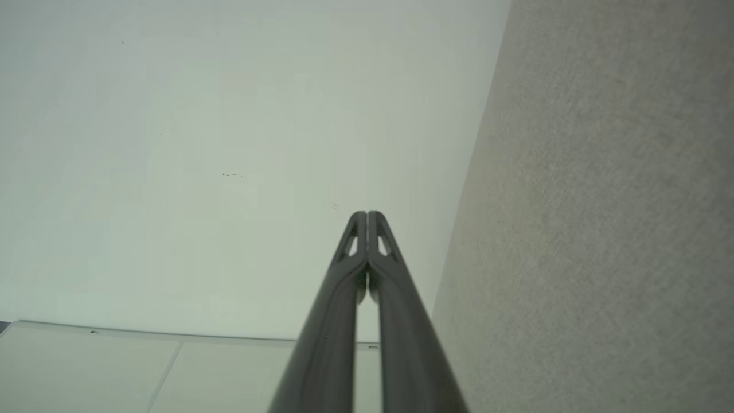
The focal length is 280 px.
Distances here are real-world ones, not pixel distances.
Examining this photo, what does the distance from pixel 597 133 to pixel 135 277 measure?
3.729ft

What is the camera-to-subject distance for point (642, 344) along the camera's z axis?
136mm

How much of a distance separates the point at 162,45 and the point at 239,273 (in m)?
0.625

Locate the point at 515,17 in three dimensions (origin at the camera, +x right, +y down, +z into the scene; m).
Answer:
(0.150, -0.186, 0.274)

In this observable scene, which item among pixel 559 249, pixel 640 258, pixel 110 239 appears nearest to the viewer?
pixel 640 258

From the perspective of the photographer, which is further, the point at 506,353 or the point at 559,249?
the point at 506,353

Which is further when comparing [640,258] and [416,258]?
[416,258]

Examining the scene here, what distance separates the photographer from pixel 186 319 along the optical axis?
35.93 inches

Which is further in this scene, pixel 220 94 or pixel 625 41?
pixel 220 94

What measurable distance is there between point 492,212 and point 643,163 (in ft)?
0.586

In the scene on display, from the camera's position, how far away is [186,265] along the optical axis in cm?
84.7

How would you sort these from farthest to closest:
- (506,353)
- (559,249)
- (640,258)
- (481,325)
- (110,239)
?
(110,239) → (481,325) → (506,353) → (559,249) → (640,258)

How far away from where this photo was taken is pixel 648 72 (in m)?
0.133

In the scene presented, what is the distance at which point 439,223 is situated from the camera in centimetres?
73.1

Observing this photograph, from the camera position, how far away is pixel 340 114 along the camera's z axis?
0.579m

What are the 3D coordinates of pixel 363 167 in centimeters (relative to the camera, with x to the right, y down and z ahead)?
(-0.4, -8.3, 64.9)

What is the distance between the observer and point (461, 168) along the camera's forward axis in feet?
2.071

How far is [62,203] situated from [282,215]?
1.783 ft

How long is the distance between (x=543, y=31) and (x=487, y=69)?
1.037ft

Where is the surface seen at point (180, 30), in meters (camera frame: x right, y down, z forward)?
(-0.340, -0.318, 0.499)

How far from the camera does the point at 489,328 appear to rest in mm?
311

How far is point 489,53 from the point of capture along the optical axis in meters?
0.493

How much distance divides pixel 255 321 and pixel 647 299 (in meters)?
0.997
